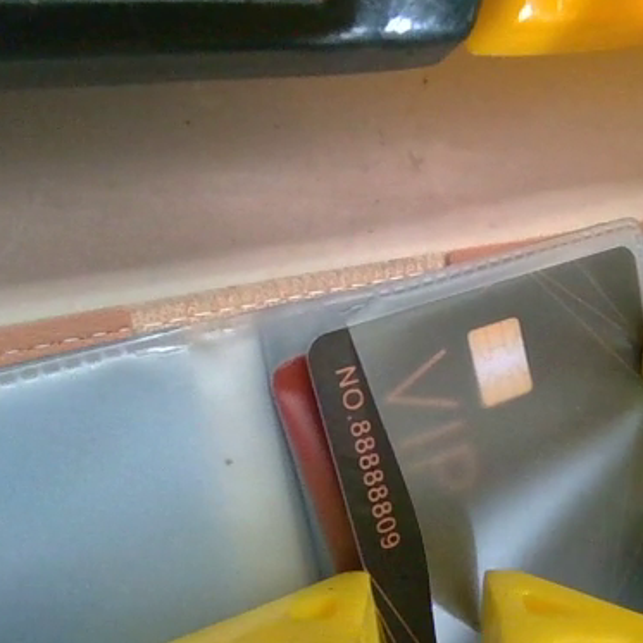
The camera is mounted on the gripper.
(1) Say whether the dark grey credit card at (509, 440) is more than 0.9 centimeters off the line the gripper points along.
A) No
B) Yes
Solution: B)
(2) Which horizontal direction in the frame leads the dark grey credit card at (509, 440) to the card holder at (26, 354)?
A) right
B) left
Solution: B)
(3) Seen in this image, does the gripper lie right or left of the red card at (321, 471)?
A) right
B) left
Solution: A)
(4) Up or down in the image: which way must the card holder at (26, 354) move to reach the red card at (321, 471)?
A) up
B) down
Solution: B)
